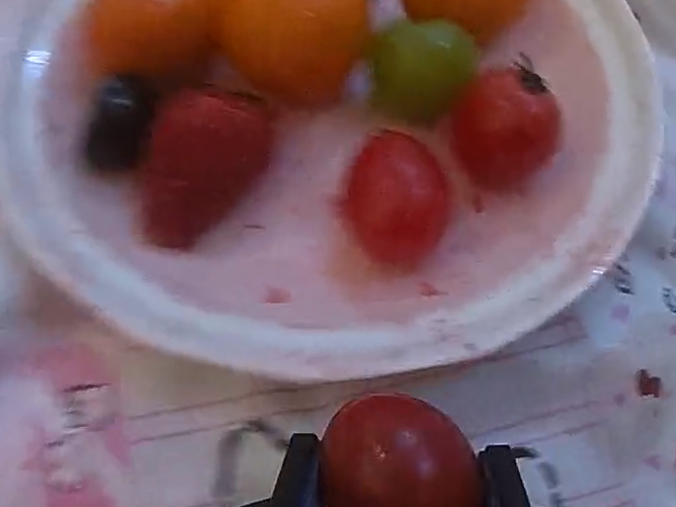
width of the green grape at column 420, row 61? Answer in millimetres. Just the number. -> 29
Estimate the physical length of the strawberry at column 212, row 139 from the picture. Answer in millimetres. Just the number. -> 41
